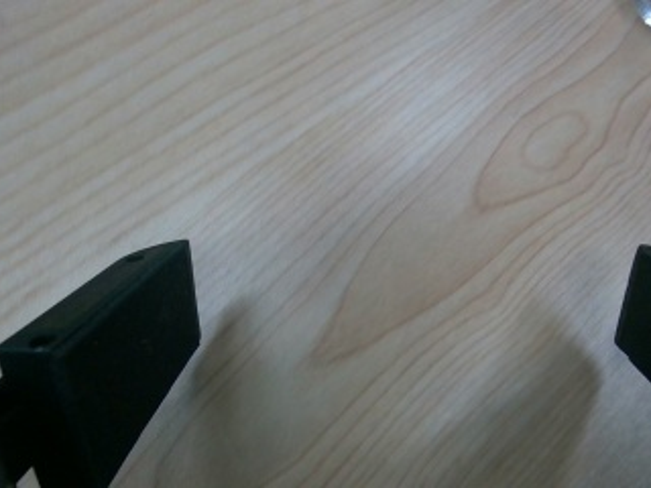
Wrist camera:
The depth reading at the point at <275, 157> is 12.3 centimeters.
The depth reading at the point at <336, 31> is 13.9 centimeters.
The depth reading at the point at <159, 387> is 7.6 centimeters.
